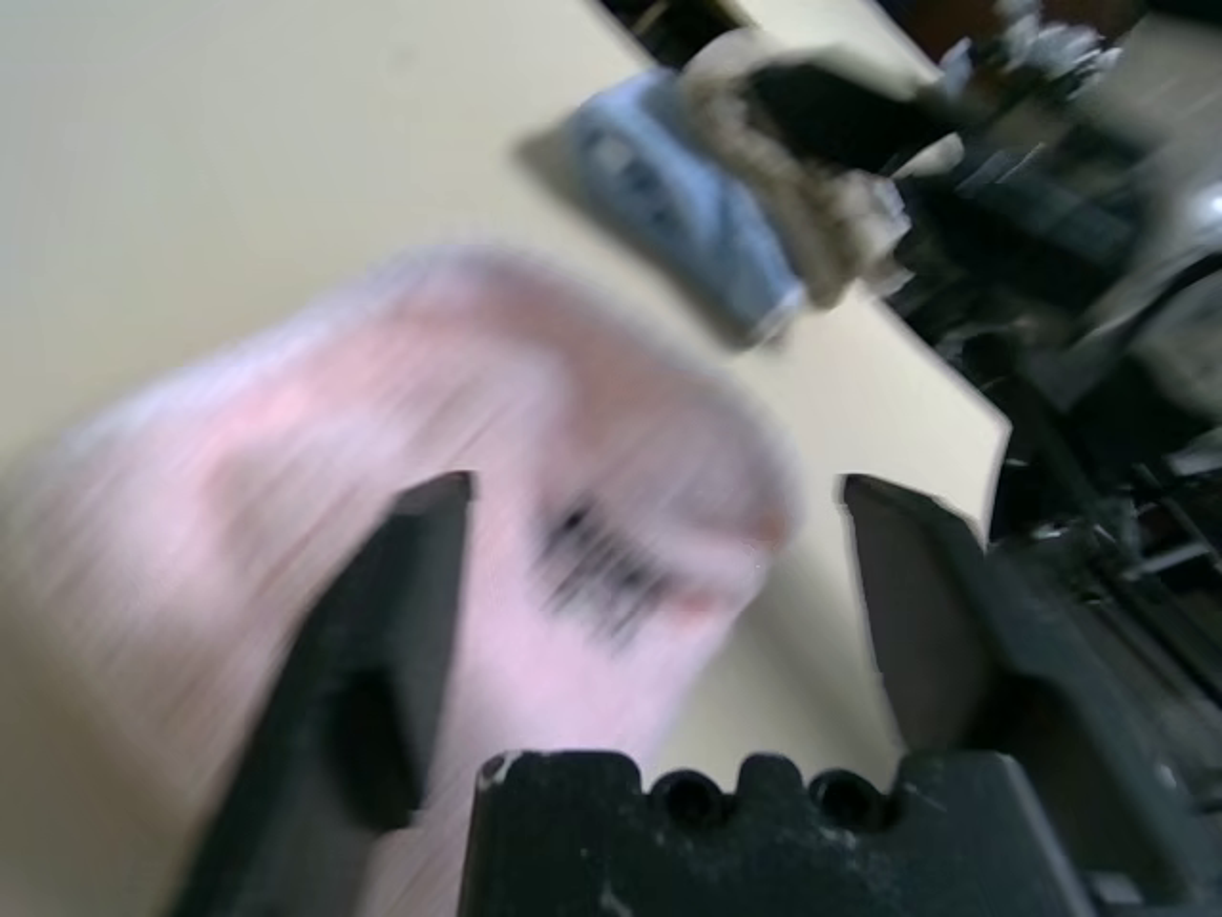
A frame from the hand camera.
> need width of the light blue cloth
Tell me briefly.
60 mm, roughly.
> What is the longest dimension of the light blue cloth? Tell me briefly.
About 155 mm.
> What's the camera's distance to the light blue cloth? Tell me briefly.
398 mm or so.
